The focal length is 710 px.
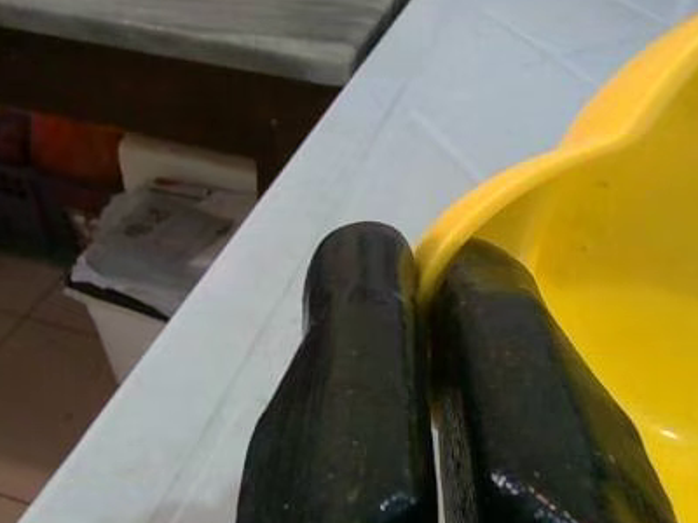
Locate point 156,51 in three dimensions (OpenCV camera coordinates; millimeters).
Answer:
(-105, -115, 387)

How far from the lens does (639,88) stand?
0.089 meters

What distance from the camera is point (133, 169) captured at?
1051mm

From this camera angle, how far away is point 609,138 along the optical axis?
3.37 inches

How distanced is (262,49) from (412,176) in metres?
0.136

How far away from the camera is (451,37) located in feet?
1.293

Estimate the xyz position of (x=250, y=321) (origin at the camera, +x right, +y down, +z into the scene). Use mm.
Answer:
(-29, 18, 215)

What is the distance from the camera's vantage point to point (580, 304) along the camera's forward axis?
0.447ft

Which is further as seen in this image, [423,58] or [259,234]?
[423,58]

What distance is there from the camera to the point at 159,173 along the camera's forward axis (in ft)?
3.412

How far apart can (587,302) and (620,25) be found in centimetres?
35.0

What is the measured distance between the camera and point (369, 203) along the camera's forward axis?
0.870ft

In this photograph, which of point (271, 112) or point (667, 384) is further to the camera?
point (271, 112)

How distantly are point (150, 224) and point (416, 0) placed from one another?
0.614 meters

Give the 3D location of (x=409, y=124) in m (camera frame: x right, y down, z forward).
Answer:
(0.027, -0.061, 0.313)

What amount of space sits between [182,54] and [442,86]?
144 millimetres

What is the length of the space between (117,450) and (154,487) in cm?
1.5

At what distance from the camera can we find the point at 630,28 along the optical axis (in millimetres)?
425

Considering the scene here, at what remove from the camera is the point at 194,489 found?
171mm

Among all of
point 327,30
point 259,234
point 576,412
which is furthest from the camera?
point 327,30

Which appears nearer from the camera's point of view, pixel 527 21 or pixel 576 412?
pixel 576 412

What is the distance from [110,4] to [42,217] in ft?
3.035

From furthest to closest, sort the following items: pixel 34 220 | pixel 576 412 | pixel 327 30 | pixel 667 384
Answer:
pixel 34 220, pixel 327 30, pixel 667 384, pixel 576 412
